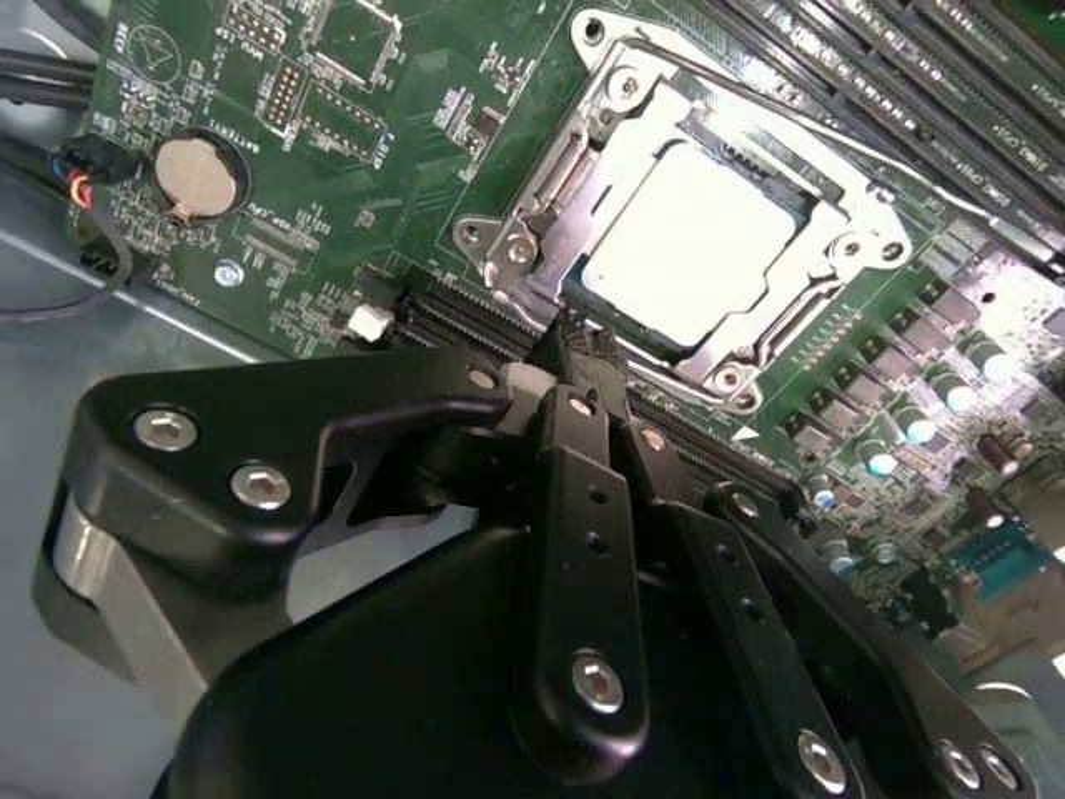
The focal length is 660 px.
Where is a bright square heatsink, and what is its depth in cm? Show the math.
Position in the image: (683, 262)
Edge pixels: (642, 323), (744, 180)
Span in pixels = √((744 − 642)² + (323 − 180)²) = 176 px
True span ≈ 4.3 cm
Depth = focal length × true span / span in pixels = 660 × 4.3 / 176 = 16.1 cm
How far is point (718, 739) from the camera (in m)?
0.070
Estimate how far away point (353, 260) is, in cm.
17.9
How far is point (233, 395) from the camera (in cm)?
8.0
